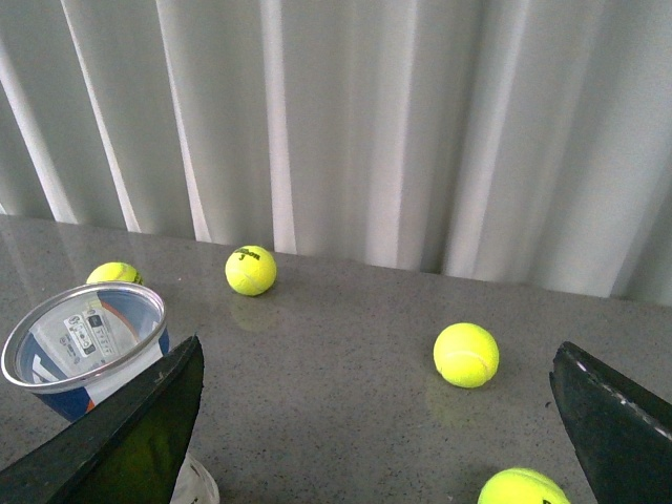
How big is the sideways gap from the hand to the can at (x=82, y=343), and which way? 157 millimeters left.
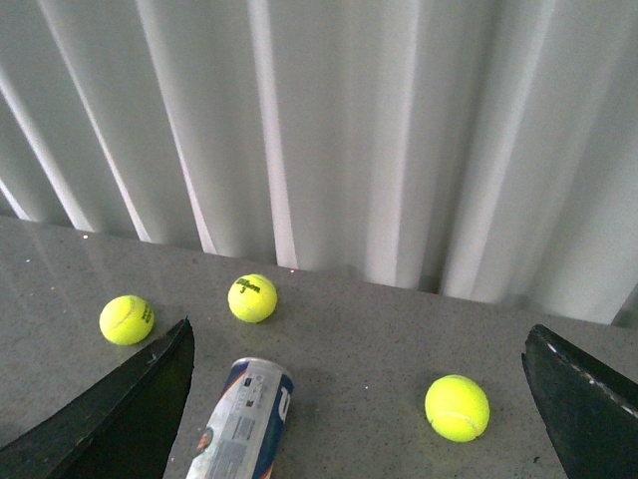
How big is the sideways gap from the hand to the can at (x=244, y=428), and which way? 81 millimeters left.
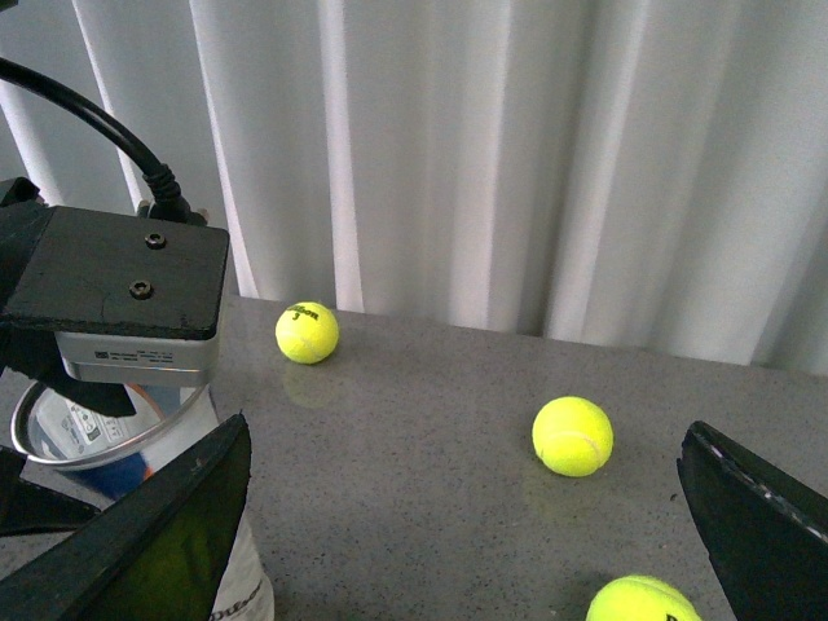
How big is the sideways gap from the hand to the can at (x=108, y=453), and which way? 126 millimeters left.
